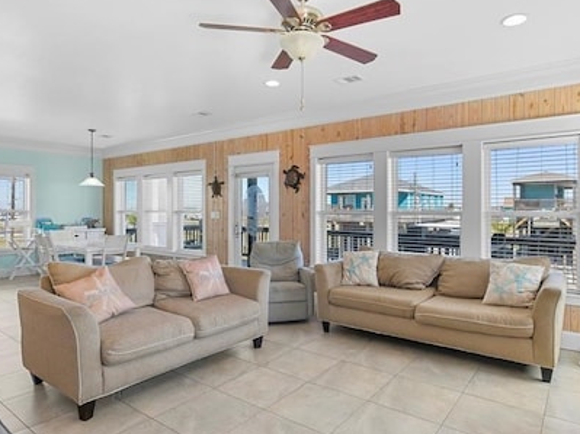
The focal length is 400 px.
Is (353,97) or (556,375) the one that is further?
(353,97)

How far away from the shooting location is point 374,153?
186 inches

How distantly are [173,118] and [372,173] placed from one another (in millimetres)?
2914

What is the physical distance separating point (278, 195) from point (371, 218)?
4.74 ft

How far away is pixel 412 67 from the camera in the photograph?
11.8 feet

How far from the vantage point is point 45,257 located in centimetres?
735

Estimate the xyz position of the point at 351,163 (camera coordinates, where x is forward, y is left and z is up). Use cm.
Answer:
(505, -78, 68)

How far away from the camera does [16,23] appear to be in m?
2.86

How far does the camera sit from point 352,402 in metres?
2.60

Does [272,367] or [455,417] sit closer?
[455,417]

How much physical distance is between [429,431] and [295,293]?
89.0 inches

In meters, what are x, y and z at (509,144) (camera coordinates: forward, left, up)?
(3.86, -2.17, 0.72)

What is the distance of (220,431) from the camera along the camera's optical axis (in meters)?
2.30

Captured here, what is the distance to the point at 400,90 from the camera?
4309 millimetres

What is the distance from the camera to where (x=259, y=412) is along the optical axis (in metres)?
2.50

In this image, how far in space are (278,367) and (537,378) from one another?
6.41 ft

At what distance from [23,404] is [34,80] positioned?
3054 mm

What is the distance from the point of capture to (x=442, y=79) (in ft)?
12.8

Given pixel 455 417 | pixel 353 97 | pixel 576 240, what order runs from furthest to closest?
pixel 353 97 → pixel 576 240 → pixel 455 417

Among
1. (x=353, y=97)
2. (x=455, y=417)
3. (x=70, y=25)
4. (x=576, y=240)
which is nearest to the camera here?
(x=455, y=417)

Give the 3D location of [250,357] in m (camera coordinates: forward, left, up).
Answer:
(3.41, 0.33, -1.20)

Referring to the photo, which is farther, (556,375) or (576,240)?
(576,240)

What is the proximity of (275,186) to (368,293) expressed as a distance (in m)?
2.50
